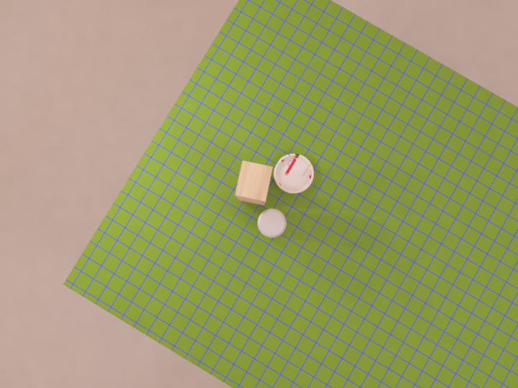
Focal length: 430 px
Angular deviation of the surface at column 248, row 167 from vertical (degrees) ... 90 deg
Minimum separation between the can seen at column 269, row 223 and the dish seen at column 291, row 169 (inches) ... 1.9 inches
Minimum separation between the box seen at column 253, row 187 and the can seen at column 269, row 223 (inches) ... 0.5 inches
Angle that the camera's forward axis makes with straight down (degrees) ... 4 deg
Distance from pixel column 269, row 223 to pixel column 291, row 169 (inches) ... 7.2 inches
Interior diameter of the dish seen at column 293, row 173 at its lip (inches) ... 3.0 inches
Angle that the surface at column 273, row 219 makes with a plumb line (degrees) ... 90 deg
